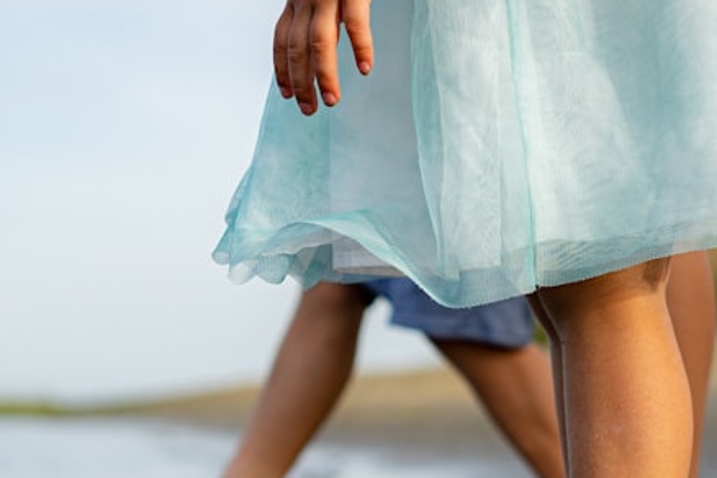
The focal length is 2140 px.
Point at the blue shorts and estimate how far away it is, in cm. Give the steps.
Location: (452, 320)
Edge pixels: (354, 284), (532, 334)
Size in the image = √((532 - 354)² + (334 - 284)²) = 185 px
Real size ≈ 15.0 cm
Distance from the camera = focal length × real size / size in the image = 2140 × 15.0 / 185 = 173.5 cm
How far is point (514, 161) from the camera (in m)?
1.087
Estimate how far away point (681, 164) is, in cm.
108.4
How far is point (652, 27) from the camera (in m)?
1.102
